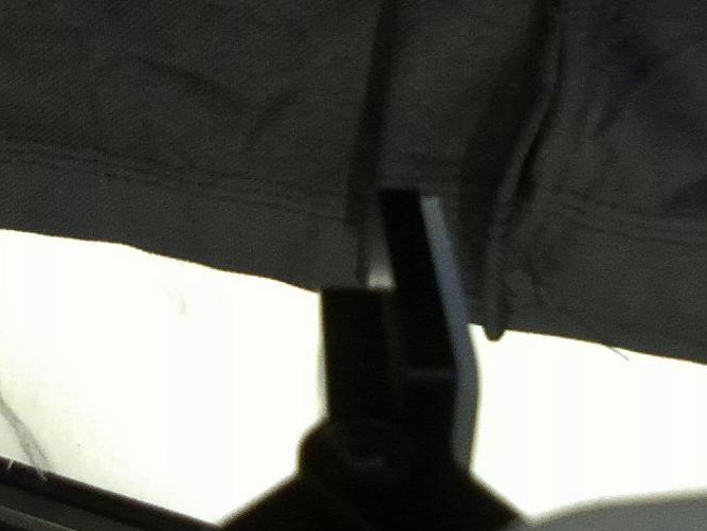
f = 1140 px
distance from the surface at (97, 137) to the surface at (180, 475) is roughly 0.103m
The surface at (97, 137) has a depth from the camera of 0.231m.
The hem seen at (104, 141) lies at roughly 0.232m from the camera.
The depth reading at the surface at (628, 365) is 0.233m.
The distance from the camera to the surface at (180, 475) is 0.295m.
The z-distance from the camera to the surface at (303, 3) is 0.201m.
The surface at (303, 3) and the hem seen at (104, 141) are 0.056m apart.
